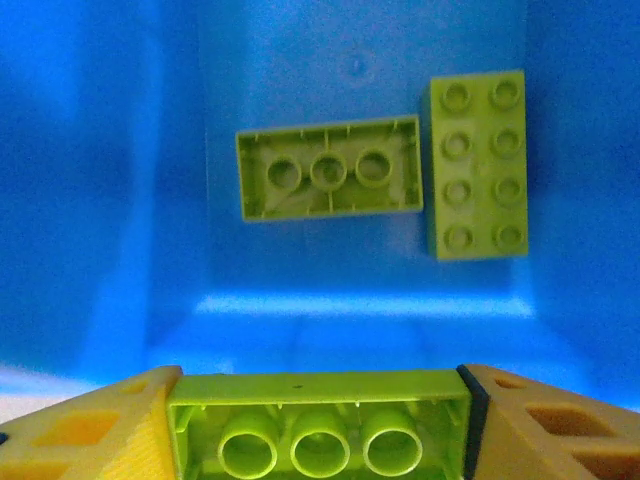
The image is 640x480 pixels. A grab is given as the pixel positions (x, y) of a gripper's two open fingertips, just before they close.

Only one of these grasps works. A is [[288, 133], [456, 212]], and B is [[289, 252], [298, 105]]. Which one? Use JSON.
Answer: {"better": "B", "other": "finger_hits_object"}

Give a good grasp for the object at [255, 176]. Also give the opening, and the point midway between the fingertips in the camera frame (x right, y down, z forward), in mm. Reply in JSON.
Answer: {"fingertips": [[325, 105], [335, 246]], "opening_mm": 55, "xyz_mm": [6, -25, 153]}

